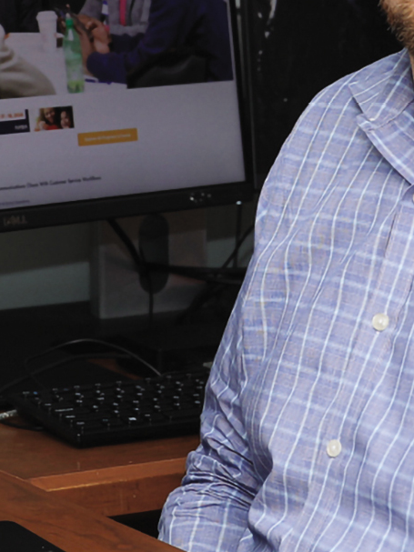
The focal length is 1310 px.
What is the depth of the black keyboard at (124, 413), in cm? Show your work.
Edge pixels: (15, 402), (208, 380)
Physical size ≈ 21.1 cm
Size in the image = sqrt((208 - 15)^2 + (402 - 380)^2) = 194 px
Depth = focal length * physical size / size in the image = 1310 * 21.1 / 194 = 142.5 cm
